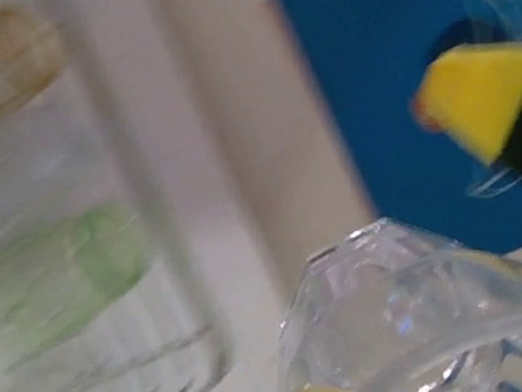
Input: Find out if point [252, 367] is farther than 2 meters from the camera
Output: no
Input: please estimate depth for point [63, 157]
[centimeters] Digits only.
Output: 55.3
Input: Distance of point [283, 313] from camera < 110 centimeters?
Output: yes
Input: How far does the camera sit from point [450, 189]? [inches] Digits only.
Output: 28.9
